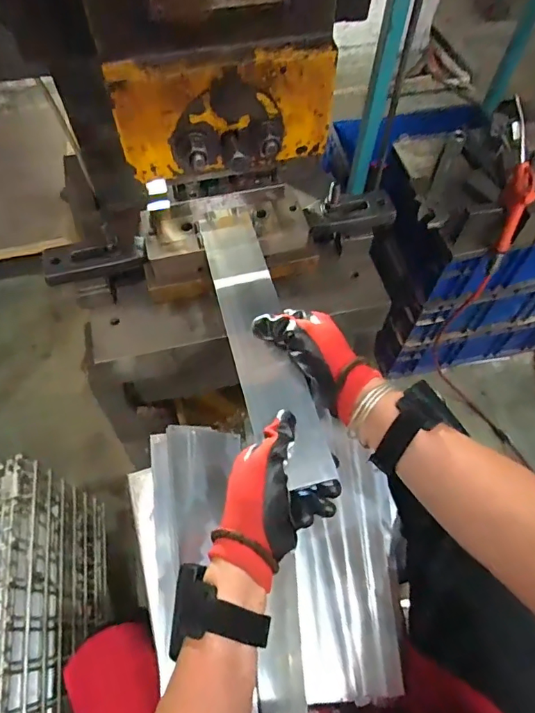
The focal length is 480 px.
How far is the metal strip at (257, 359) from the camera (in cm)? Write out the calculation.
Endpoints: (213, 217), (307, 486)
True size ≈ 29.4 cm
Size in the image = √((307 - 213)² + (486 - 217)²) = 285 px
Depth = focal length · true size / size in the image = 480 · 29.4 / 285 = 49.5 cm
